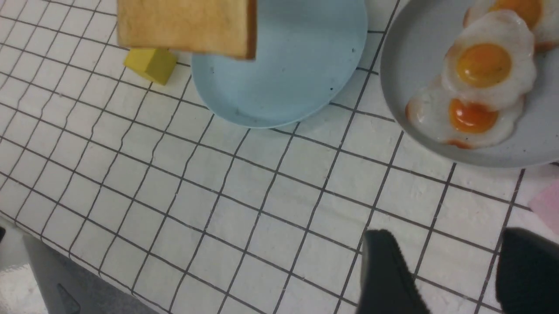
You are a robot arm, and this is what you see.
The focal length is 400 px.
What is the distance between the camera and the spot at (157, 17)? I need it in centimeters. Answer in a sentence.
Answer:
The distance between the lens and the spot at (157, 17) is 31 centimeters.
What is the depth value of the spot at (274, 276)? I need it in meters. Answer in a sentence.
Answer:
From the viewpoint of this photo, the spot at (274, 276) is 0.35 meters away.
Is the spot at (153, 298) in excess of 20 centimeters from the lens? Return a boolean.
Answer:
True
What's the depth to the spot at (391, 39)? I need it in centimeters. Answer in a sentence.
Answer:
The spot at (391, 39) is at a depth of 37 centimeters.
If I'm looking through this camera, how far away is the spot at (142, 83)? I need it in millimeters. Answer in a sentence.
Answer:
In camera coordinates, the spot at (142, 83) has a depth of 471 millimeters.
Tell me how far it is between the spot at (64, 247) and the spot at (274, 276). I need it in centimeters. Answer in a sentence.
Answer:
Between the spot at (64, 247) and the spot at (274, 276), the distance is 25 centimeters.
